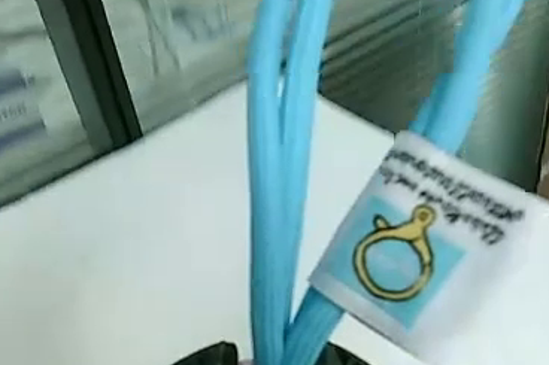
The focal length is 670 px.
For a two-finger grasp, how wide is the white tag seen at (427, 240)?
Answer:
0.028 m.
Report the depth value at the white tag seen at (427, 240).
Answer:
0.116 m.
